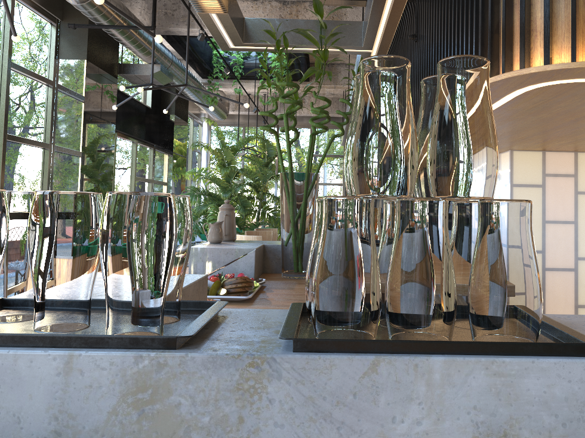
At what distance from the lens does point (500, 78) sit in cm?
240

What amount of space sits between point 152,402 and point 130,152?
9.75m

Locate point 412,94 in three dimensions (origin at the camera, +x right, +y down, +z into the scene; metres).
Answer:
(1.13, -1.17, 4.84)

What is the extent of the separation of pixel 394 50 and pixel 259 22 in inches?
142

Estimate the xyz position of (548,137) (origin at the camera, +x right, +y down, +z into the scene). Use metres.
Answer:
(2.11, -0.67, 4.18)

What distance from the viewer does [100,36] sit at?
7.42 metres

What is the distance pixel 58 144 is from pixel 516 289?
7.27 metres

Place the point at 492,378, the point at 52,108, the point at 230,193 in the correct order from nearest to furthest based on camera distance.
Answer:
the point at 492,378 < the point at 52,108 < the point at 230,193

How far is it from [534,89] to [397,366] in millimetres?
2323

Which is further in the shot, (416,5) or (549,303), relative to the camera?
(549,303)

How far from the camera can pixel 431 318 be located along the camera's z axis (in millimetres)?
729

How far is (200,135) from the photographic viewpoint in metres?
15.0

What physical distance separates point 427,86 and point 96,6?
5901 mm

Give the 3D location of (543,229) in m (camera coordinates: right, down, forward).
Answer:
(2.47, 0.11, 5.05)

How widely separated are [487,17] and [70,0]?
468cm

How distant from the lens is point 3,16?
6.01 metres

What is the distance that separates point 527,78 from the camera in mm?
2362

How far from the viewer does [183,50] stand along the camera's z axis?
902cm

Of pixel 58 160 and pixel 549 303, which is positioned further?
pixel 58 160

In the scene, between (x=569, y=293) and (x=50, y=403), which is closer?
(x=50, y=403)

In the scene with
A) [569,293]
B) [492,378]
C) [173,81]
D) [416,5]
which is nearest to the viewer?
[492,378]

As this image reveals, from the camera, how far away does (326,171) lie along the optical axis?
1510cm

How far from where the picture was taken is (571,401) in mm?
681
